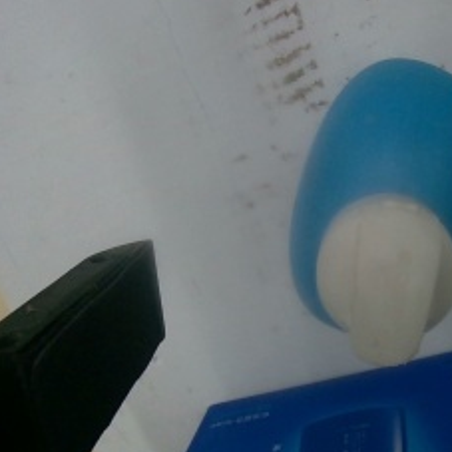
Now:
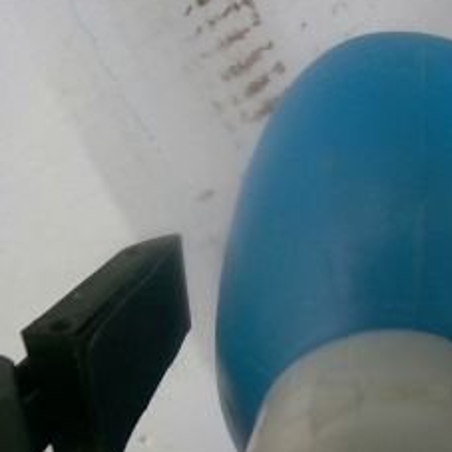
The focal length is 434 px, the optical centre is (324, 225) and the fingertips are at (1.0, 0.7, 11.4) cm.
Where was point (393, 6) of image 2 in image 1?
[407, 30]
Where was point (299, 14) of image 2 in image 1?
[334, 26]
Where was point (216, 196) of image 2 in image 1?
[248, 159]
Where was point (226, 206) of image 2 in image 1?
[256, 168]
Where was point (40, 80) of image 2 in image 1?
[120, 50]
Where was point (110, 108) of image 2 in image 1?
[173, 79]
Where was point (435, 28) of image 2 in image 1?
[436, 51]
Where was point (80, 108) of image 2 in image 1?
[149, 76]
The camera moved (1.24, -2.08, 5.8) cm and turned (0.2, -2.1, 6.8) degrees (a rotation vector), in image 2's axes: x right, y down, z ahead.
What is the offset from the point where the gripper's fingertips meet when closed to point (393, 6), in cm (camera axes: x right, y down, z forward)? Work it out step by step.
Match in image 1: (407, 30)
Lens distortion: small
With the camera's turn undone = (407, 30) rotated by (-0.2, 2.1, -6.8) degrees = (400, 21)
Parallax in y = 21 - 6 = 15 px
Pixels from centre = 21 - 225 = -204 px
Depth = (focal length · move down - pixels from centre · move ahead) / parallax = (434 · (-2.08) - (-204) · 5.8) / 15 = (-902.72 - (-1183.2)) / 15 = 280.48 / 15 = 18.7 cm
Right of the camera = (x - centre x) · depth / focal length = (393 - 324) · 18.7 / 434 = 3.0 cm
Down from the camera = (y - centre y) · depth / focal length = (6 - 225) · 18.7 / 434 = -9.4 cm
From the fingertips = (right, down, depth) - fingertips = (3.0, -9.4, 18.7) - (1.0, 0.7, 11.4) = (2.0, -10.1, 7.3) cm
Between the fingers? no
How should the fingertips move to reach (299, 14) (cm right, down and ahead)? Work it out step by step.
Match in image 1: (334, 26)
Lens distortion: small
With the camera's turn undone = (334, 26) rotated by (-0.2, 2.1, -6.8) degrees = (326, 27)
Parallax in x = 326 - 299 = 27 px
Pixels from centre = 326 - 324 = 2 px
Depth = (focal length · move right - pixels from centre · move ahead) / parallax = (434 · 1.24 - 2 · 5.8) / 27 = (538.16 - 11.6) / 27 = 526.56 / 27 = 19.5 cm
Right of the camera = (x - centre x) · depth / focal length = (299 - 324) · 19.5 / 434 = -1.1 cm
Down from the camera = (y - centre y) · depth / focal length = (14 - 225) · 19.5 / 434 = -9.5 cm
From the fingertips = (right, down, depth) - fingertips = (-1.1, -9.5, 19.5) - (1.0, 0.7, 11.4) = (-2.1, -10.2, 8.1) cm
Between the fingers? no
